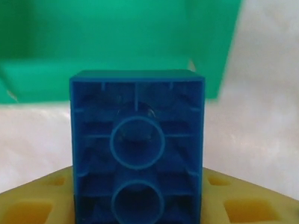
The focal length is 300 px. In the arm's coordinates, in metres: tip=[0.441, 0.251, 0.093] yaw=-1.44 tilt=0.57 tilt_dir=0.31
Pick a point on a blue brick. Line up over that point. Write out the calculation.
Blue brick: pixel (137, 151)
Spot straight below the gripper: (132, 183)
Error right in the picture ≈ 0.003 m
Error up in the picture ≈ 0.013 m
Picture right, in the arm's axes = (cos(yaw), sin(yaw)) = (cos(-1.44), sin(-1.44)) = (0.130, -0.991)
Picture up, in the arm's axes = (-sin(yaw), cos(yaw)) = (0.991, 0.130)
Move = error right × picture right + error up × picture up = 0.003 × (0.130, -0.991) + 0.013 × (0.991, 0.130) = (0.013, -0.001) m
Target = tip + move = (0.441, 0.251) + (0.013, -0.001) = (0.454, 0.250) m
Distance to move = √(0.013² + (-0.001)²) = 0.013 m
Lined up before the move (within 0.02 m)? 0.013 < 0.02, so yes
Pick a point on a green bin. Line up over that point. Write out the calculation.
Green bin: pixel (220, 1)
Spot straight below the gripper: (132, 183)
Error right in the picture ≈ 0.031 m
Error up in the picture ≈ 0.061 m
Picture right, in the arm's axes = (cos(yaw), sin(yaw)) = (cos(-1.44), sin(-1.44)) = (0.130, -0.991)
Picture up, in the arm's axes = (-sin(yaw), cos(yaw)) = (0.991, 0.130)
Move = error right × picture right + error up × picture up = 0.031 × (0.130, -0.991) + 0.061 × (0.991, 0.130) = (0.064, -0.023) m
Target = tip + move = (0.441, 0.251) + (0.064, -0.023) = (0.505, 0.228) m
Distance to move = √(0.064² + (-0.023)²) = 0.068 m
Lined up before the move (within 0.02 m)? 0.068 ≥ 0.02, so no
